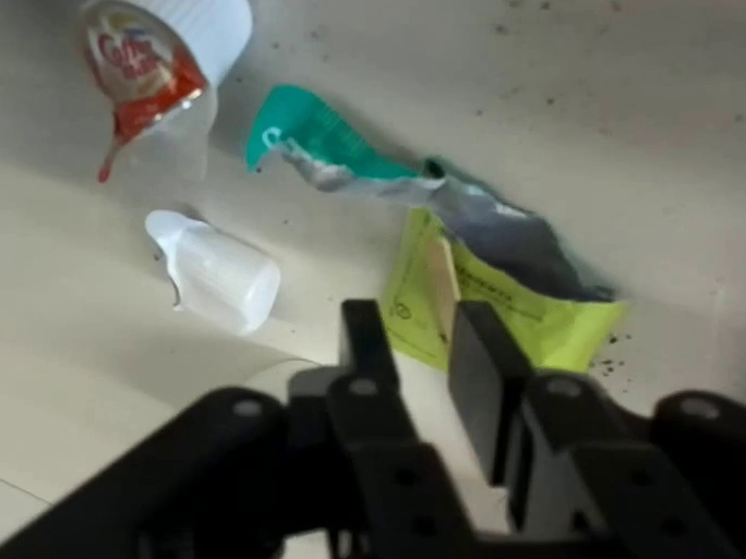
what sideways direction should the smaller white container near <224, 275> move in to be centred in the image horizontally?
right
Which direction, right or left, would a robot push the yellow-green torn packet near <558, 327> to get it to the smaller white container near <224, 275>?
left
